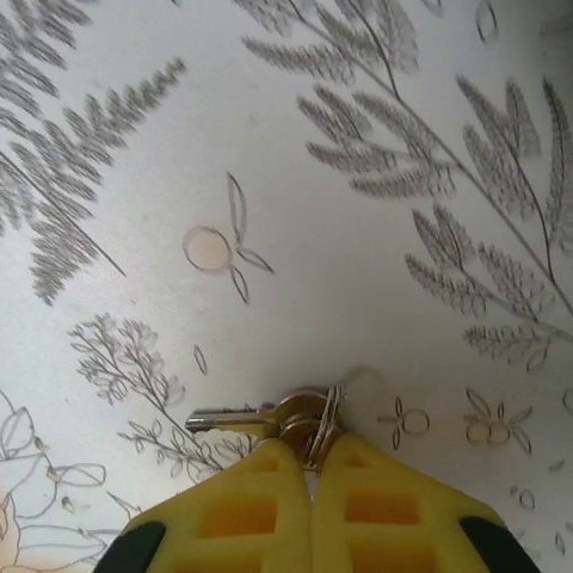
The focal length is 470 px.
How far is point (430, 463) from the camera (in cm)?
9.4
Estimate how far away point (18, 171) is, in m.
0.08
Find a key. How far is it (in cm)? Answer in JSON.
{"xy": [264, 423], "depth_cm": 9.2}
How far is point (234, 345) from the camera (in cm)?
8.8
